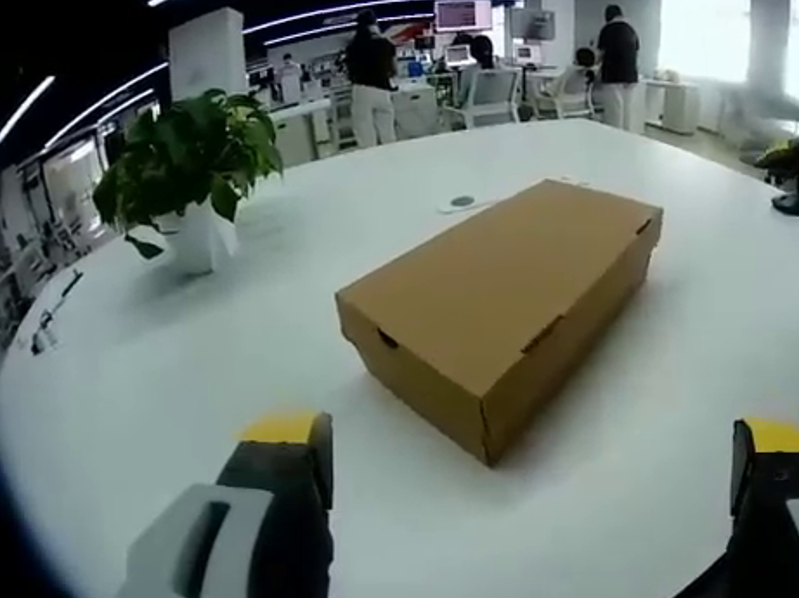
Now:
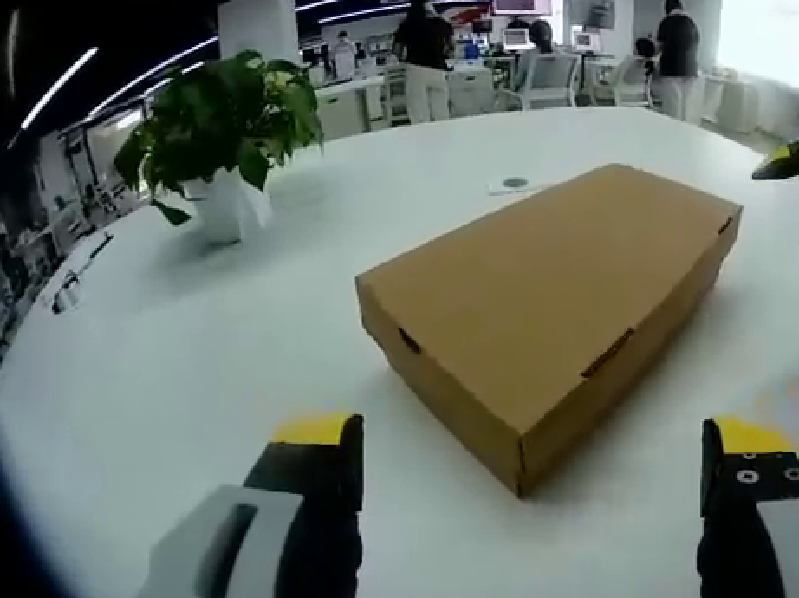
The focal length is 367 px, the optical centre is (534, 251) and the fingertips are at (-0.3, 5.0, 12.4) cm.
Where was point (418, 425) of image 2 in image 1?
[393, 418]
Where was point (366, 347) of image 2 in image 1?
[345, 356]
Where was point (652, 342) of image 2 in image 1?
[587, 326]
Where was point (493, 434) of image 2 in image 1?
[458, 408]
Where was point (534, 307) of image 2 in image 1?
[483, 304]
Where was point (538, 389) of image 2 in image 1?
[490, 363]
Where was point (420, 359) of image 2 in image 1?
[396, 354]
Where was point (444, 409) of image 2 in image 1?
[416, 398]
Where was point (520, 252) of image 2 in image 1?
[469, 262]
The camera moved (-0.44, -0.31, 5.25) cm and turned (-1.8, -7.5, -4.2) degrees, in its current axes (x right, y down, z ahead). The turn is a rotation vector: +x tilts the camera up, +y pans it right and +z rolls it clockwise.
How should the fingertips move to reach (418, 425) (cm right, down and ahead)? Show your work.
In image 1: (393, 418)
Lens distortion: large, but it mostly cancels out here
Without the rotation = (393, 418) rotated by (1.8, 7.5, 4.2) degrees = (437, 389)
Parallax in y = 389 - 425 = -36 px
Pixels from centre = 389 - 251 = 138 px
Depth = (focal length × move down - pixels from centre × move ahead) / parallax = (367 × (-0.31) - 138 × 5.25) / (-36) = (-113.77 - 724.5) / (-36) = -838.27 / (-36) = 23.3 cm
Right of the camera ≈ -8.3 cm
Down from the camera ≈ 12.5 cm
From the fingertips = (right, down, depth) - fingertips = (-8.3, 12.5, 23.3) - (-0.3, 5.0, 12.4) = (-8.0, 7.5, 10.9) cm
Between the fingers? no
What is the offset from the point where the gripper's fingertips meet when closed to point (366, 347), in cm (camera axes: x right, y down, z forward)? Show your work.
In image 1: (345, 356)
Lens distortion: too large to triangulate
Depth by eye ≈ 28.5 cm
Right of the camera ≈ -14.5 cm
Down from the camera ≈ 8.3 cm
From the fingertips = (right, down, depth) - fingertips = (-14.5, 8.3, 28.5) - (-0.3, 5.0, 12.4) = (-14.2, 3.3, 16.1) cm
Between the fingers? no
